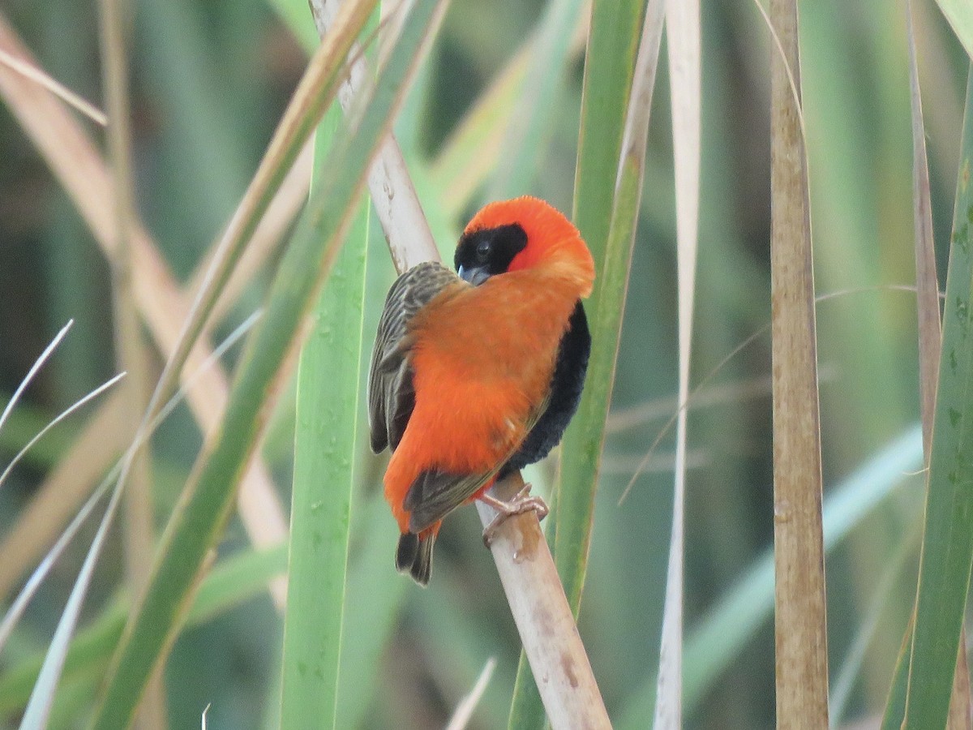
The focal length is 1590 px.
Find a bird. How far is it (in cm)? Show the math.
Location: (478, 368)
Opposite edges: (400, 569), (543, 201)
Apparent size = √((543 − 400)² + (569 − 201)²) = 395 px
Physical size ≈ 10.0 cm
Depth = focal length × physical size ÷ apparent size = 1590 × 10.0 ÷ 395 = 40.3 cm
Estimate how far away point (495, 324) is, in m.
0.395
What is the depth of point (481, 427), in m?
0.390
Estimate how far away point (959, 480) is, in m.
0.312
